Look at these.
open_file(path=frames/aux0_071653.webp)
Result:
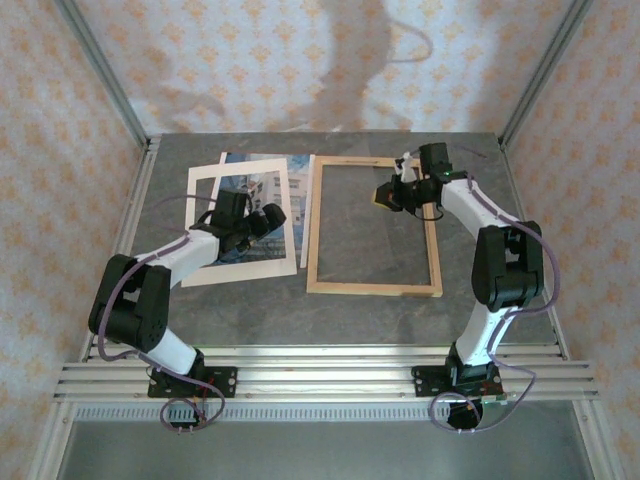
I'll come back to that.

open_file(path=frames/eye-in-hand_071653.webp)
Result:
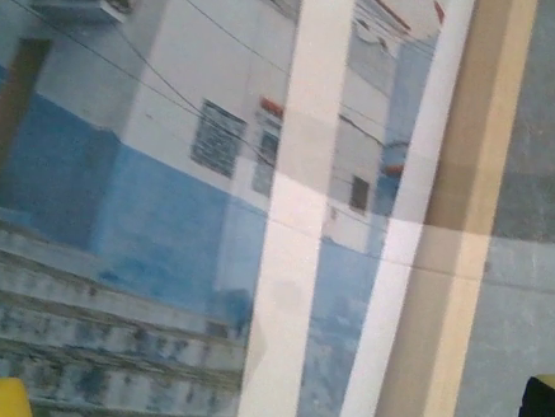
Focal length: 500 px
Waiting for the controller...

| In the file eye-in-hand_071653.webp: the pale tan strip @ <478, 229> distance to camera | 206 millimeters |
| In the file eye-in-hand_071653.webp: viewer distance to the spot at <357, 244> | 197 millimeters |
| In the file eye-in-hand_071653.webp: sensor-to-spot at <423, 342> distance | 198 millimeters |
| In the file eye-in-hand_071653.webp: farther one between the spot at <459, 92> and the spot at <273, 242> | The spot at <459, 92> |
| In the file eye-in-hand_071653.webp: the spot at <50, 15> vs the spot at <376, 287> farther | The spot at <376, 287> |
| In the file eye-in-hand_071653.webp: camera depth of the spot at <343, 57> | 194 millimeters |
